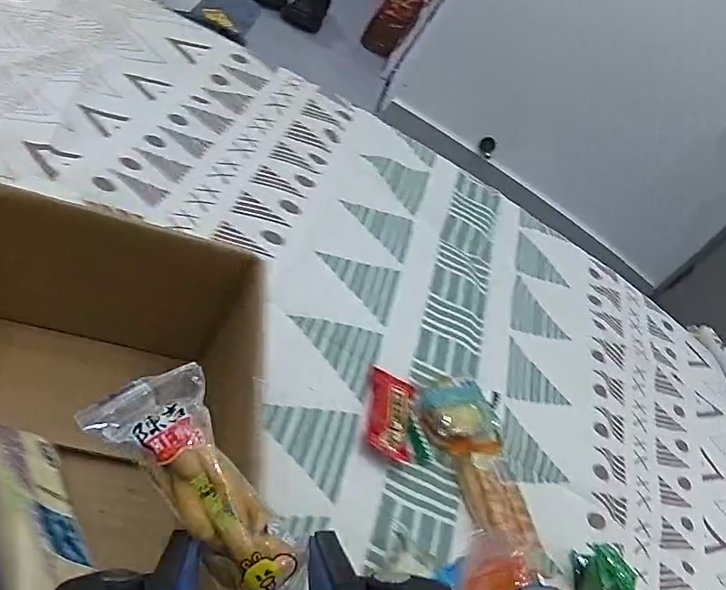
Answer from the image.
the open cardboard box at pixel 45,288 distance to camera (cm):
31.6
depth at the blurred white-and-blue packet at pixel 21,497 (cm):
22.9
measured depth of the long orange biscuit pack at pixel 489,497 (cm):
41.8
the red packet at pixel 389,416 depth estimate (cm):
43.3
more remote of pixel 371,126 and the green packet at pixel 607,570:
pixel 371,126
depth reading for pixel 714,245 (cm):
170.0
nearest to cam (pixel 311,483|pixel 208,468):
pixel 208,468
